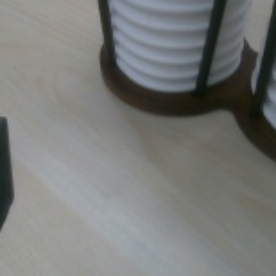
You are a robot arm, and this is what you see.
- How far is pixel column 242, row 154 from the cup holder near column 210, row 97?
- About 1.6 inches
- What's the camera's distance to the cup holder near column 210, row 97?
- About 9.6 inches
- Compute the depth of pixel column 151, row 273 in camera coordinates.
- About 7.4 inches
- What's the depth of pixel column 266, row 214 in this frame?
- About 8.1 inches
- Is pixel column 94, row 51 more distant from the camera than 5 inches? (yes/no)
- Yes
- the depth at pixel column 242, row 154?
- About 9.1 inches
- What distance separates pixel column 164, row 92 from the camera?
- About 9.6 inches
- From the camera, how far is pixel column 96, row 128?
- About 9.8 inches
